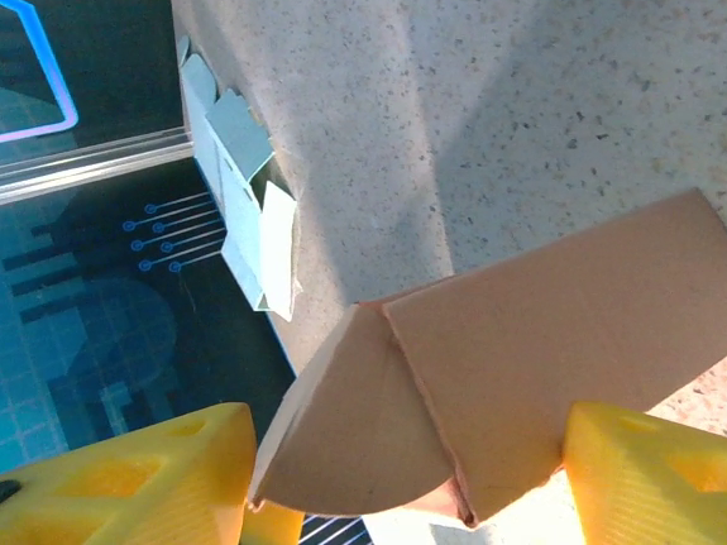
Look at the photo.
In the wrist-mounted camera's picture, how far above or below the tool's aim does the paper box at pixel (431, 405) appear?
=> 0.5 centimeters up
Range to the paper box at pixel (431, 405)?
=> 9.2 centimeters
distance left right from fingers to the paper box at pixel (431, 405)?
=> 0.4 centimeters to the right
